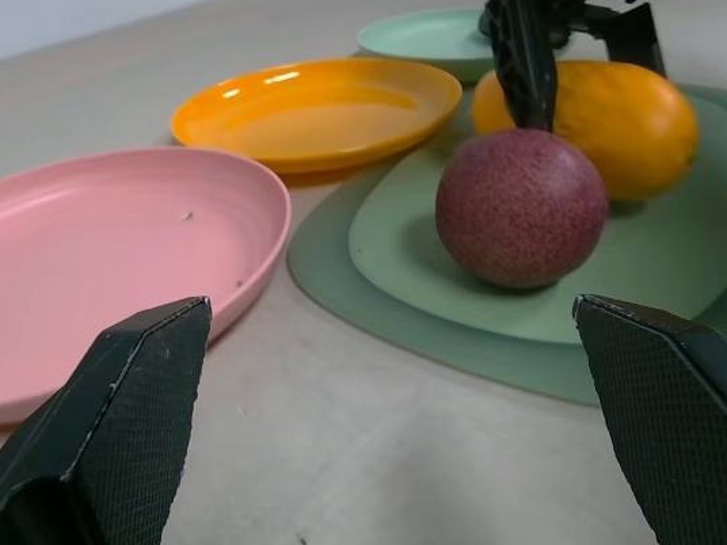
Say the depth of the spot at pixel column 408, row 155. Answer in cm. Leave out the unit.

31.3

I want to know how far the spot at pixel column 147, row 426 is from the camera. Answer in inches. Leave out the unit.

2.8

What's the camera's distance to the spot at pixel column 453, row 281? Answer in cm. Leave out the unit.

21.5

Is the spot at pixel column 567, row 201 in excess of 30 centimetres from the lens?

no

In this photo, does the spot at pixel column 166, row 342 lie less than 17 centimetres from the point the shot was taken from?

yes

